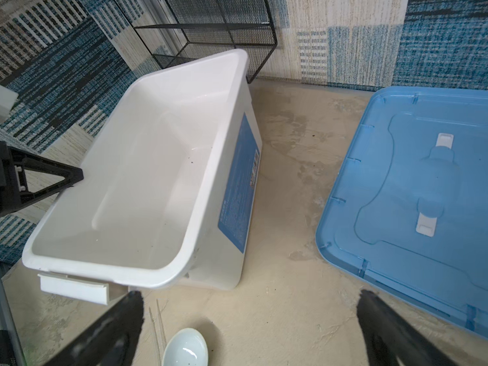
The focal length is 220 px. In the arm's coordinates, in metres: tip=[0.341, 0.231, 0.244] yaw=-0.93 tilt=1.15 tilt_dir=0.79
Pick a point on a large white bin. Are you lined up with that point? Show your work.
Large white bin: at (150, 225)
Where the gripper would land if lowered vertically: (307, 343)
Error right in the image ≈ -0.246 m
Error up in the image ≈ 0.167 m
Image right, in the arm's axes = (cos(yaw), sin(yaw)) = (cos(-0.93), sin(-0.93)) = (0.598, -0.802)
Image up, in the arm's axes = (-sin(yaw), cos(yaw)) = (0.802, 0.598)
Move = error right · image right + error up · image up = -0.246 · (0.598, -0.802) + 0.167 · (0.802, 0.598) = (-0.013, 0.297) m
Target = tip + move = (0.341, 0.231) + (-0.013, 0.297) = (0.328, 0.528) m
Distance to move = √((-0.013)² + 0.297²) = 0.297 m
Lined up (within 0.02 m)? 0.297 ≥ 0.02, so no
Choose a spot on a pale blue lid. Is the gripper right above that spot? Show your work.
Pale blue lid: at (455, 165)
Where the gripper would land if lowered vertically: (307, 343)
Error right in the image ≈ 0.238 m
Error up in the image ≈ 0.188 m
Image right, in the arm's axes = (cos(yaw), sin(yaw)) = (cos(-0.93), sin(-0.93)) = (0.598, -0.802)
Image up, in the arm's axes = (-sin(yaw), cos(yaw)) = (0.802, 0.598)
Move = error right · image right + error up · image up = 0.238 · (0.598, -0.802) + 0.188 · (0.802, 0.598) = (0.293, -0.078) m
Target = tip + move = (0.341, 0.231) + (0.293, -0.078) = (0.634, 0.153) m
Distance to move = √(0.293² + (-0.078)²) = 0.303 m
Lined up (within 0.02 m)? 0.303 ≥ 0.02, so no
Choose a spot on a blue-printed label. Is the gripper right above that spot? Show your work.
Blue-printed label: at (233, 225)
Where the gripper would land if lowered vertically: (307, 343)
Error right in the image ≈ -0.067 m
Error up in the image ≈ 0.116 m
Image right, in the arm's axes = (cos(yaw), sin(yaw)) = (cos(-0.93), sin(-0.93)) = (0.598, -0.802)
Image up, in the arm's axes = (-sin(yaw), cos(yaw)) = (0.802, 0.598)
Move = error right · image right + error up · image up = -0.067 · (0.598, -0.802) + 0.116 · (0.802, 0.598) = (0.053, 0.123) m
Target = tip + move = (0.341, 0.231) + (0.053, 0.123) = (0.394, 0.354) m
Distance to move = √(0.053² + 0.123²) = 0.134 m
Lined up (within 0.02 m)? 0.134 ≥ 0.02, so no
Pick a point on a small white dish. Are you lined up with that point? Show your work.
Small white dish: at (185, 357)
Where the gripper would land if lowered vertically: (307, 343)
Error right in the image ≈ -0.164 m
Error up in the image ≈ -0.010 m
Image right, in the arm's axes = (cos(yaw), sin(yaw)) = (cos(-0.93), sin(-0.93)) = (0.598, -0.802)
Image up, in the arm's axes = (-sin(yaw), cos(yaw)) = (0.802, 0.598)
Move = error right · image right + error up · image up = -0.164 · (0.598, -0.802) + (-0.010) · (0.802, 0.598) = (-0.106, 0.126) m
Target = tip + move = (0.341, 0.231) + (-0.106, 0.126) = (0.235, 0.357) m
Distance to move = √((-0.106)² + 0.126²) = 0.165 m
Lined up (within 0.02 m)? 0.165 ≥ 0.02, so no
